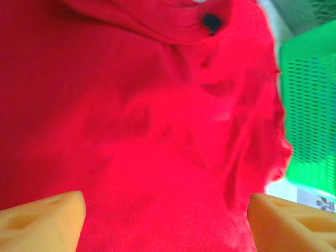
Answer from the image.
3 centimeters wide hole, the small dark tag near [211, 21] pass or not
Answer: yes
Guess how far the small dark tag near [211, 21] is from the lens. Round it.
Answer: 0.18 meters
